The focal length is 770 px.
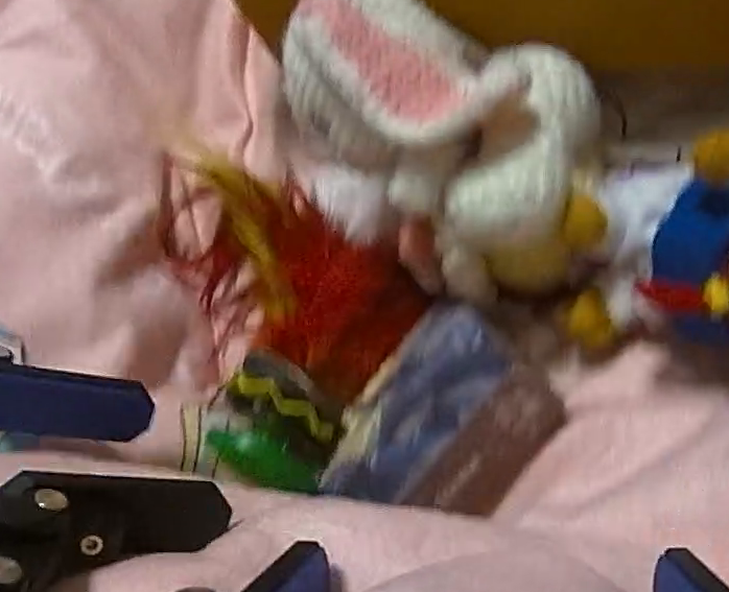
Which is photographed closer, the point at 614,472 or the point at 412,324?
the point at 614,472

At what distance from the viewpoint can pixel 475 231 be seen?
211mm

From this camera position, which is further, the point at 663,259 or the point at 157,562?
the point at 663,259

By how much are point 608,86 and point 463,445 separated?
14.7 centimetres

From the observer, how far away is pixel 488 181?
0.205 metres

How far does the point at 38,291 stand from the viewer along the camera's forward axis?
266 millimetres

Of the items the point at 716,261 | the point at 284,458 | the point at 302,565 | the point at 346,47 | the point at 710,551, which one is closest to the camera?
the point at 302,565

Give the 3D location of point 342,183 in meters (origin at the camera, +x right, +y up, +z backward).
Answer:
(-0.009, 0.041, -0.283)

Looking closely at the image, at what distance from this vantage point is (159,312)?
294 millimetres

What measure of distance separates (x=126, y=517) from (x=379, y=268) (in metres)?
0.124

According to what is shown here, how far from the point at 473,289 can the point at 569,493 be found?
69mm

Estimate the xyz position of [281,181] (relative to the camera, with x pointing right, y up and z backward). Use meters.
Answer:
(-0.034, 0.046, -0.312)

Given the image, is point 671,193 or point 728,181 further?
point 671,193

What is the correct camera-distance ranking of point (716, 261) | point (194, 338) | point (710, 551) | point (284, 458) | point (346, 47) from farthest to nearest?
point (194, 338)
point (284, 458)
point (346, 47)
point (716, 261)
point (710, 551)

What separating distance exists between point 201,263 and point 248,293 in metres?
0.030

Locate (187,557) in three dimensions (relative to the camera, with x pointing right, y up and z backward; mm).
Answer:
(-42, -58, -170)

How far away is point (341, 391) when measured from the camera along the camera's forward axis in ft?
0.838

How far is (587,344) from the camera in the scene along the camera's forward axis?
222mm

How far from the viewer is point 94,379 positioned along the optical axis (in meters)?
0.216

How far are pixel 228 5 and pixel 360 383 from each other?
7.77 inches

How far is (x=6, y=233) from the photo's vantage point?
274 millimetres

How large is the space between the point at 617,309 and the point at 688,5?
3.72 inches

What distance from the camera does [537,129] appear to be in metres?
0.205
